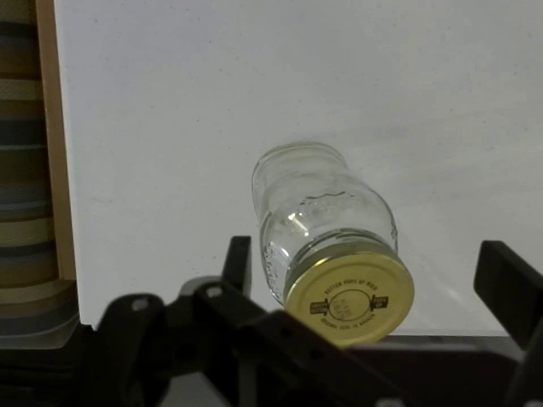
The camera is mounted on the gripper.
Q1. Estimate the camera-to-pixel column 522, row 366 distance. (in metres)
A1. 0.076 metres

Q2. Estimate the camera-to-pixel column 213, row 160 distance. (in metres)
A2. 0.353 metres

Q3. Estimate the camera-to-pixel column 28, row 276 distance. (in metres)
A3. 0.428 metres

